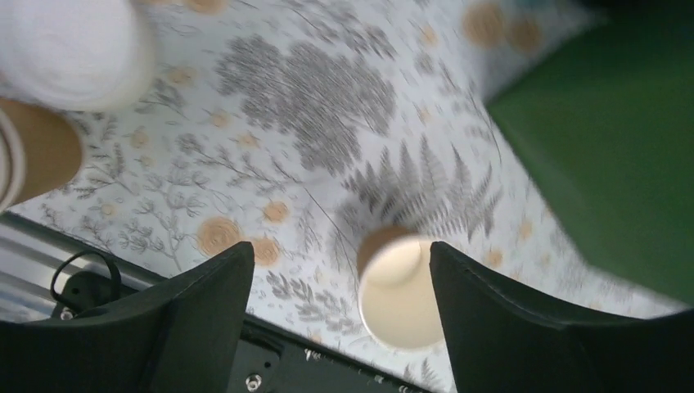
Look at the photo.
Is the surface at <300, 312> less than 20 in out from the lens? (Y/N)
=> Y
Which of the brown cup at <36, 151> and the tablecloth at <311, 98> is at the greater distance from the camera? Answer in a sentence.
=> The tablecloth is more distant.
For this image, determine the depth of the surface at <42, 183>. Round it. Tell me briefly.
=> 9 in.
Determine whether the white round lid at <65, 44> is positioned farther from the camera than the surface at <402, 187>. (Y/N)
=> N
